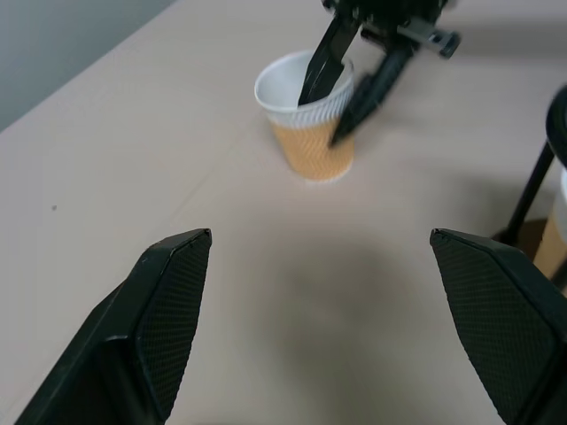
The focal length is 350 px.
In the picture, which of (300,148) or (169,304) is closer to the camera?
(169,304)

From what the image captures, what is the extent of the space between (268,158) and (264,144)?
22 mm

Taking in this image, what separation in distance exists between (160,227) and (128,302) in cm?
26.9

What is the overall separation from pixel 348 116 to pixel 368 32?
5.9cm

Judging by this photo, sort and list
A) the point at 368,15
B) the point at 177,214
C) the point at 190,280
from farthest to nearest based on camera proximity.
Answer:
the point at 177,214 > the point at 368,15 > the point at 190,280

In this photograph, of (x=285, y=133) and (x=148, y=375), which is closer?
(x=148, y=375)

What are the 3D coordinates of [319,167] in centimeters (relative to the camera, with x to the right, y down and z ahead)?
(2.9, -3.8, 28.5)

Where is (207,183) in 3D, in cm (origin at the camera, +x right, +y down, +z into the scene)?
(-7.3, -2.9, 33.9)

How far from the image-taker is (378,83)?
22.7cm

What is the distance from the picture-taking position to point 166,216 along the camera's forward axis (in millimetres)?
327

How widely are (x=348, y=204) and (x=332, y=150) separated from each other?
44 mm

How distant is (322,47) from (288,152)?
8.2 cm

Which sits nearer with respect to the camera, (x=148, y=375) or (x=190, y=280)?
(x=148, y=375)

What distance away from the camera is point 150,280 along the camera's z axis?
0.223 ft

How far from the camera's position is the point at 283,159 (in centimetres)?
33.0

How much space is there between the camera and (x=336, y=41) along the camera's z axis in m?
0.24

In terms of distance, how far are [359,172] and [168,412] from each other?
0.25 m

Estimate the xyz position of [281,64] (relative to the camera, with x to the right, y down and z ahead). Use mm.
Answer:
(-2, -119, 275)

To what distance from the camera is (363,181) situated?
0.29m

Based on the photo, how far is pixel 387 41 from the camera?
22.3 centimetres

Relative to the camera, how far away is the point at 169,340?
0.07 meters

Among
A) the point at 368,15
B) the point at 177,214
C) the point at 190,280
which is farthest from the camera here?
the point at 177,214

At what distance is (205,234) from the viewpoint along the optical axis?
10.0cm
